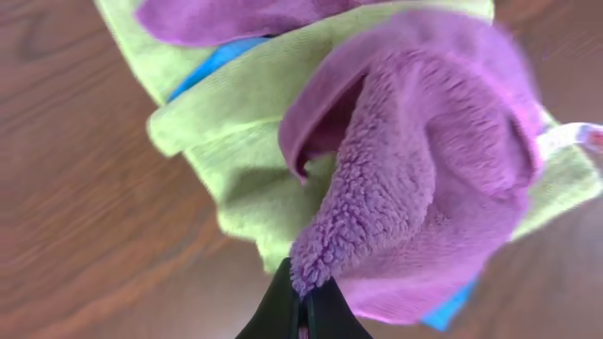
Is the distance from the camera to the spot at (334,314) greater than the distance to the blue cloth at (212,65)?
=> no
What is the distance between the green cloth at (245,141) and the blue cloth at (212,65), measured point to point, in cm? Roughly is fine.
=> about 7 cm
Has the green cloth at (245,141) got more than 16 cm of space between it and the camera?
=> yes
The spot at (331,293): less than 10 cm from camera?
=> yes
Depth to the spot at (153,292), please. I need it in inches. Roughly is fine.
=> about 10 in
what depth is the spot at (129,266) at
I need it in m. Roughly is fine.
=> about 0.26 m
